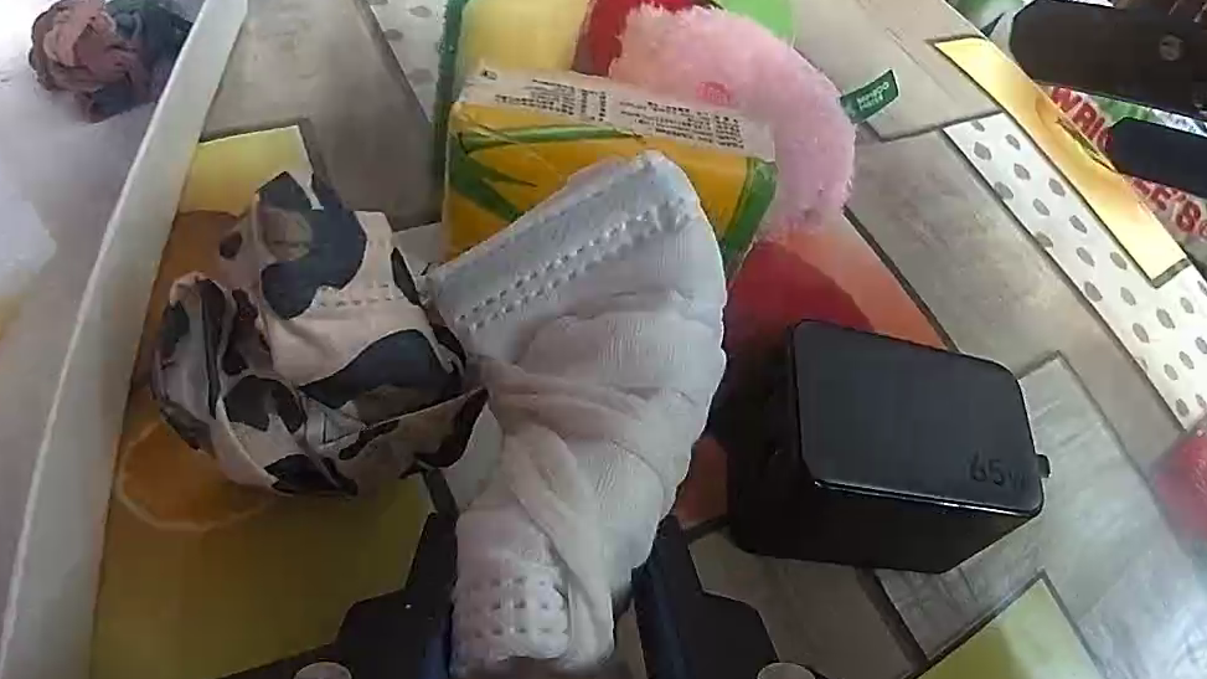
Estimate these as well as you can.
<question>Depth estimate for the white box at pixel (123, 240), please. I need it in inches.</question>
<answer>About 5.7 in</answer>
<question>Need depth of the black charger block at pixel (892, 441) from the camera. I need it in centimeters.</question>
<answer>About 14.2 cm</answer>
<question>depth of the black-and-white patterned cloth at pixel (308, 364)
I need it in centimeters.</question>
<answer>About 11.8 cm</answer>
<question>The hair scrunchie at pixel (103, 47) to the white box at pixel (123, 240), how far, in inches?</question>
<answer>About 3.6 in</answer>
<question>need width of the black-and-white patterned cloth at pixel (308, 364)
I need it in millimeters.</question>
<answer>About 54 mm</answer>
